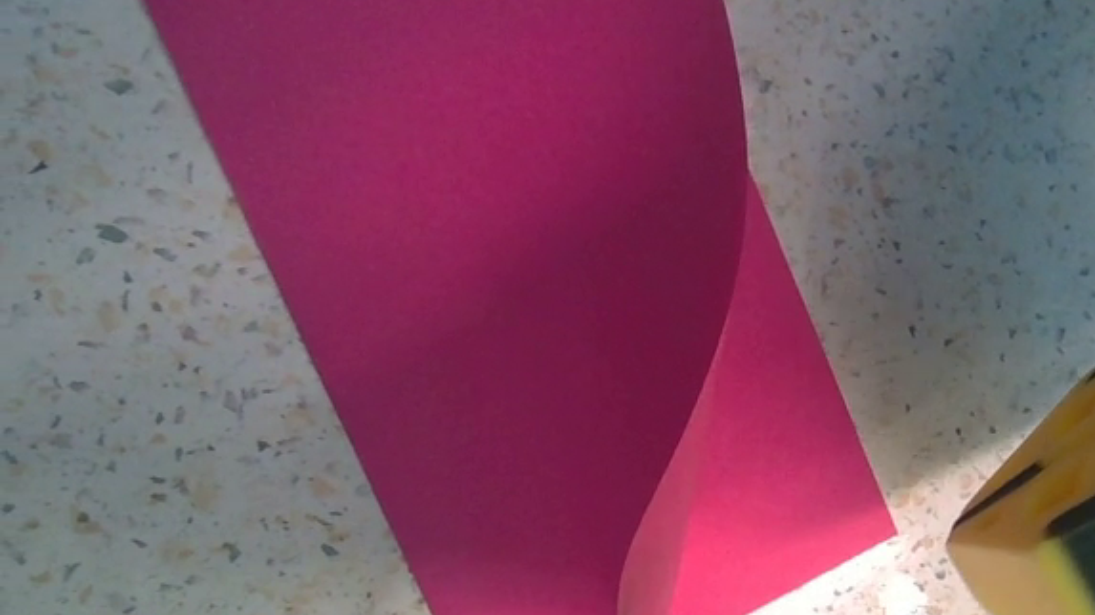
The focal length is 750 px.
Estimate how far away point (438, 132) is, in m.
0.143
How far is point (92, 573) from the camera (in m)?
0.132
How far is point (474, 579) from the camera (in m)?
0.145
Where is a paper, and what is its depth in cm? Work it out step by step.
Pixel: (482, 155)
Edges: (309, 348), (743, 145)
Apparent span = sqrt((743 - 309)^2 + (348 - 145)^2) = 479 px
True span: about 9.6 cm
Distance from the camera = focal length * true span / apparent span = 750 * 9.6 / 479 = 15.0 cm
